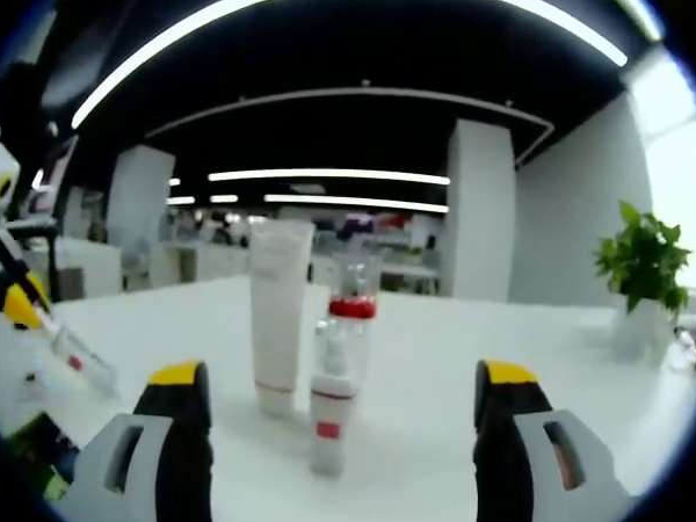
Distance of point (284, 307) from the lens?
1) 20 cm
2) 9 cm
1) 20 cm
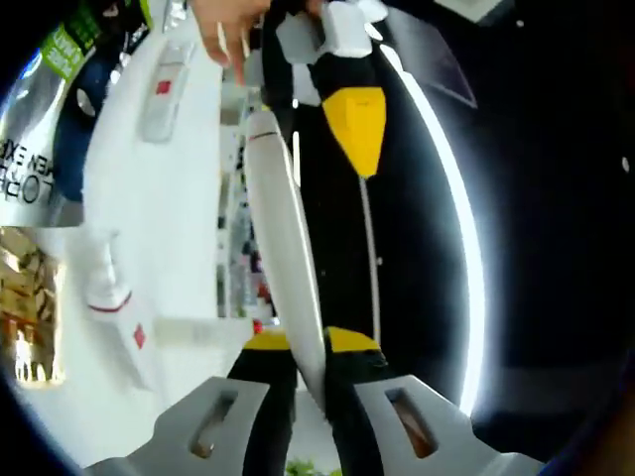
Distance of point (356, 220) from the lens?
1) 560 cm
2) 209 cm
3) 342 cm
3) 342 cm
